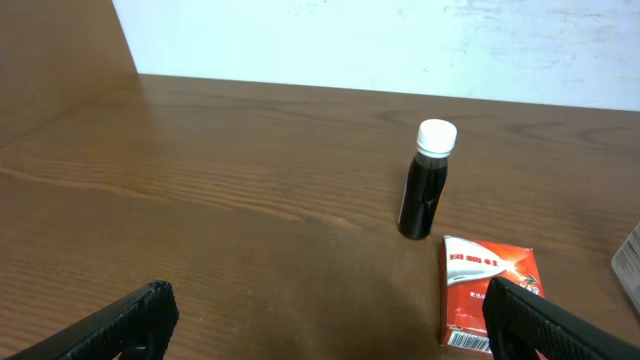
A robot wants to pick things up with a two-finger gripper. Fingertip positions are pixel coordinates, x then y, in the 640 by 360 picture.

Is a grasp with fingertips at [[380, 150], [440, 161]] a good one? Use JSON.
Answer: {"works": false, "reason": "finger_hits_object"}

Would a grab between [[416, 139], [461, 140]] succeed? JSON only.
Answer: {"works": false, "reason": "misses"}

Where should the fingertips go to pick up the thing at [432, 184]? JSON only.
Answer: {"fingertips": [[400, 153], [462, 166]]}

